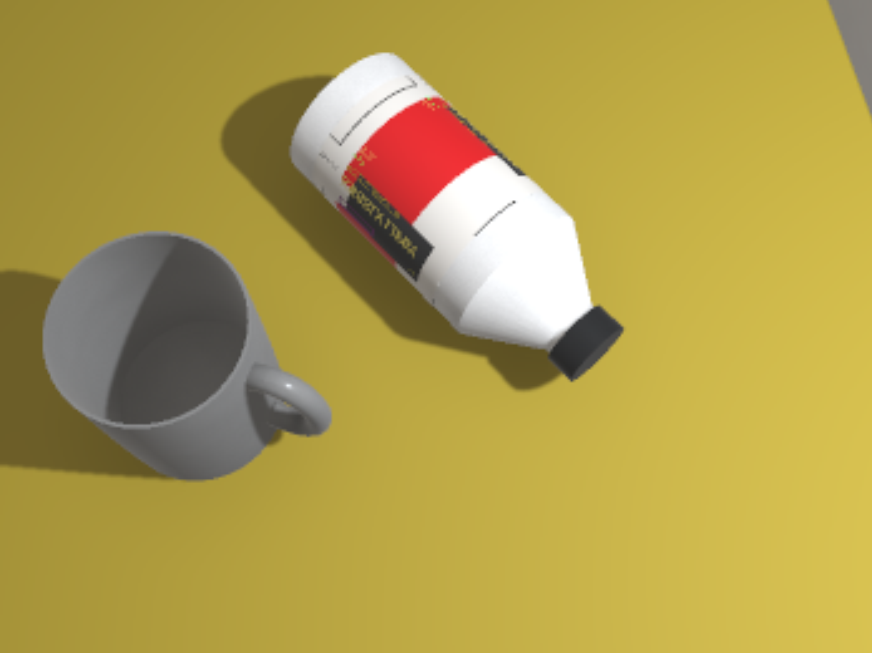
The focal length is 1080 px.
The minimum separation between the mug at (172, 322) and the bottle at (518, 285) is 2.3 inches.
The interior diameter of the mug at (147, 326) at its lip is 2.8 inches.
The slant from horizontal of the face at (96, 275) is 90°.
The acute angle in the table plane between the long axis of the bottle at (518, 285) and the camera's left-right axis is 47°.
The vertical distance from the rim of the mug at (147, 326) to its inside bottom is 3.5 inches.
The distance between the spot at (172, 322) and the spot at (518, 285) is 6.1 inches.
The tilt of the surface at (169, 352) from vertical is 90°.
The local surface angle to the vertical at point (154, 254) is 0°.
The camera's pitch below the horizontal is 71°.
